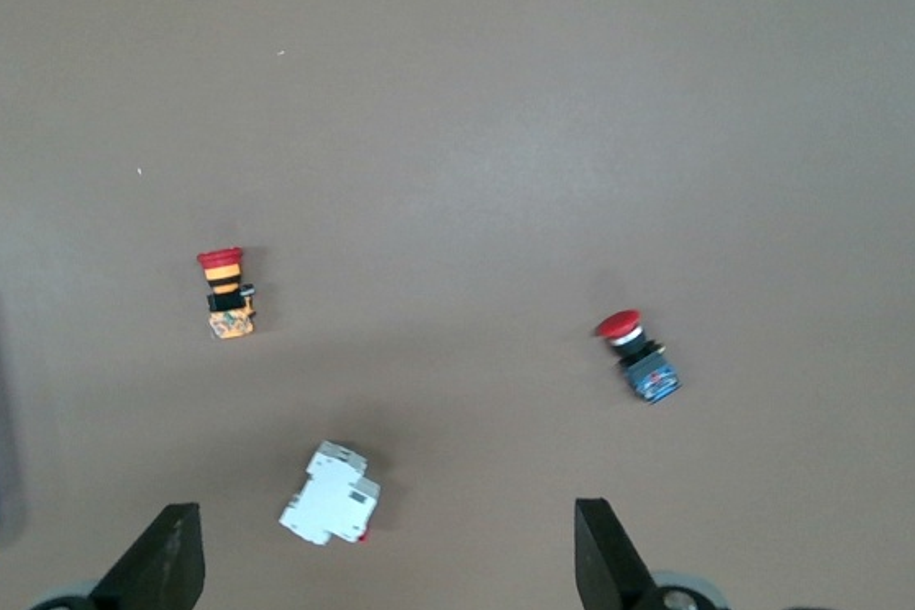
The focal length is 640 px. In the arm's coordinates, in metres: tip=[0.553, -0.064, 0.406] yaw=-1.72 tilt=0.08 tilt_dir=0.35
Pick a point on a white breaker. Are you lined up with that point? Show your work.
White breaker: pixel (330, 492)
Going straight down, the gripper lands at: (432, 327)
Error right in the image: about -0.088 m
Error up in the image: about -0.140 m
Image right, in the arm's axes = (cos(yaw), sin(yaw)) = (cos(-1.72), sin(-1.72)) = (-0.149, -0.989)
Image up, in the arm's axes = (-sin(yaw), cos(yaw)) = (0.989, -0.149)
Move = error right * image right + error up * image up = -0.088 * (-0.149, -0.989) + (-0.140) * (0.989, -0.149) = (-0.125, 0.108) m
New position = tip + move = (0.553, -0.064) + (-0.125, 0.108) = (0.428, 0.044) m
Length of the move = sqrt((-0.125)^2 + 0.108^2) = 0.165 m
Lined up (within 0.02 m)? 0.165 >= 0.02, so no
